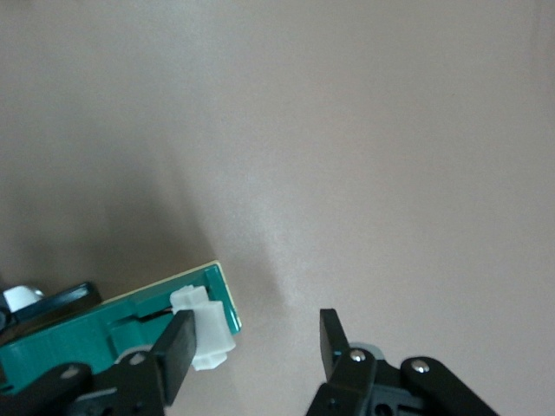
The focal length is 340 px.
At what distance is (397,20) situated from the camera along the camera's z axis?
264 mm

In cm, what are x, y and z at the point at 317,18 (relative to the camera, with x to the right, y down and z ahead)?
(2.8, -14.3, 25.0)

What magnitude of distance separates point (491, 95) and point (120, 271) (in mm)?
318

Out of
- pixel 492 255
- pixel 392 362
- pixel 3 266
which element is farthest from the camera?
pixel 492 255

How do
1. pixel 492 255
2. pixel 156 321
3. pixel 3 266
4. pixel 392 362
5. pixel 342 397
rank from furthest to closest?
pixel 492 255 > pixel 392 362 > pixel 3 266 > pixel 156 321 > pixel 342 397

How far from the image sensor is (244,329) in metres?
0.227

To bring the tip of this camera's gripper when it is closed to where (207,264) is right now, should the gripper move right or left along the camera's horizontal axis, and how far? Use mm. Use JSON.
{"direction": "left", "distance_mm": 36}

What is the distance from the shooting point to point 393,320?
0.824 feet

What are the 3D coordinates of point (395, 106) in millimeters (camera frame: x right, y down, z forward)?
(90, -80, 260)

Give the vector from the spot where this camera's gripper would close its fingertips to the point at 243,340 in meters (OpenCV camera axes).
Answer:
(-0.014, 0.029, 0.063)

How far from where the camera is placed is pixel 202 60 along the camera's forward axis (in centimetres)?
23.0

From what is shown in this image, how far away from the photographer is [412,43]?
0.872ft

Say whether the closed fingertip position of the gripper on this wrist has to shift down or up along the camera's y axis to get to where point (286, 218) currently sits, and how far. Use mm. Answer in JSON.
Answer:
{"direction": "up", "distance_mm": 53}

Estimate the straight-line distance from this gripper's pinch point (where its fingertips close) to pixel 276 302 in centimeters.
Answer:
7.0

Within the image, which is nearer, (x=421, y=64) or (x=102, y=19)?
(x=102, y=19)

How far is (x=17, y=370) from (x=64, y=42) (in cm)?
19.4

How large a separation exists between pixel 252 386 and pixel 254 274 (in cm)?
7.6

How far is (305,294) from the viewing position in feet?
0.779

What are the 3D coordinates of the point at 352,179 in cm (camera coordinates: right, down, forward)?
(5.4, -2.2, 25.0)

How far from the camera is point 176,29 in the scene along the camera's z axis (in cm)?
22.7

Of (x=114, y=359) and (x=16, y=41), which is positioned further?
(x=16, y=41)

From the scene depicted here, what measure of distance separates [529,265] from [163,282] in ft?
0.958

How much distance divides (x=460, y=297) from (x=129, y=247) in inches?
9.83

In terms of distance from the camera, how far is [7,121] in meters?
0.202

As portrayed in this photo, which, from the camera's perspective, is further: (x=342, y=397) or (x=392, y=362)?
(x=392, y=362)

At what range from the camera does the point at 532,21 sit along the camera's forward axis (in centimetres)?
29.3

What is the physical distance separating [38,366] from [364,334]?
0.662 ft
